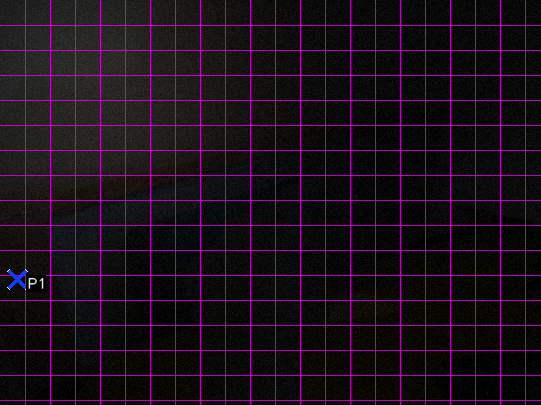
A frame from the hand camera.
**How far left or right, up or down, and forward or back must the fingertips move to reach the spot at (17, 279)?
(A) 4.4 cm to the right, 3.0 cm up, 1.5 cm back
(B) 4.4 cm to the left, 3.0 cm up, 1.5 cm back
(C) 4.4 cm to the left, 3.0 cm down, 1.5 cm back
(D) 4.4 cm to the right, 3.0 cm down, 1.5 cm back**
B

